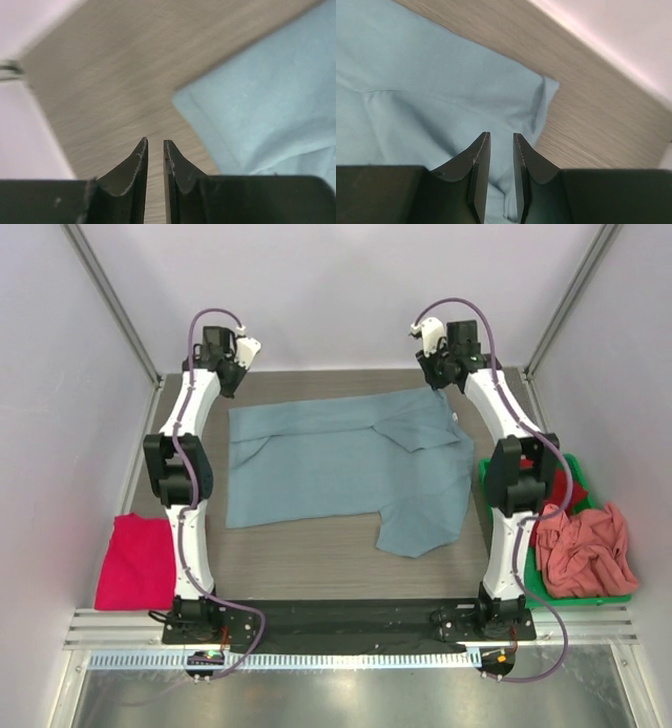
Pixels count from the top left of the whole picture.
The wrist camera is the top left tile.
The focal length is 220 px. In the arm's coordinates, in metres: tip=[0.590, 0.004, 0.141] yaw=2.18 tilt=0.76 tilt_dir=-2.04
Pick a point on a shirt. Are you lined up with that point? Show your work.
Shirt: pixel (275, 90)
Spot straight below the gripper: (200, 109)
Error right in the picture ≈ 0.075 m
Error up in the picture ≈ 0.026 m
Picture right, in the arm's axes = (cos(yaw), sin(yaw)) = (cos(2.18), sin(2.18)) = (-0.572, 0.820)
Picture up, in the arm's axes = (-sin(yaw), cos(yaw)) = (-0.820, -0.572)
Move = error right × picture right + error up × picture up = 0.075 × (-0.572, 0.820) + 0.026 × (-0.820, -0.572) = (-0.064, 0.047) m
Goal = tip + move = (0.590, 0.004) + (-0.064, 0.047) = (0.526, 0.051) m
Length of the move = √((-0.064)² + 0.047²) = 0.079 m
Lined up (within 0.02 m)? 0.079 ≥ 0.02, so no
